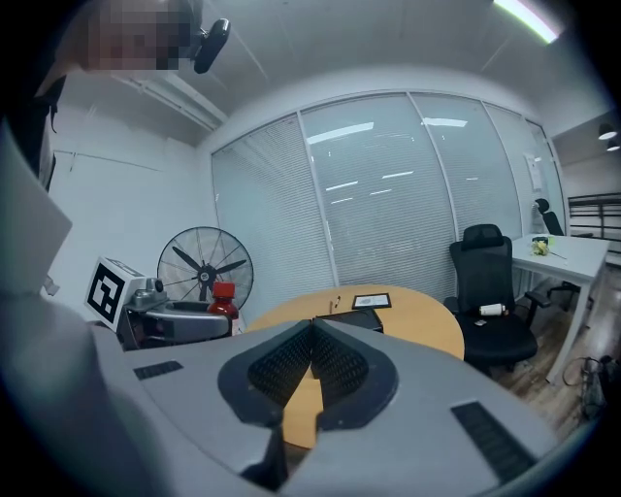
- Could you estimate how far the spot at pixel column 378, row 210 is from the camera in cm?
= 106.5
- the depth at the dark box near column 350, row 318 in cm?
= 53.4
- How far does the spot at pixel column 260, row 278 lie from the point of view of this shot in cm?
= 132.2
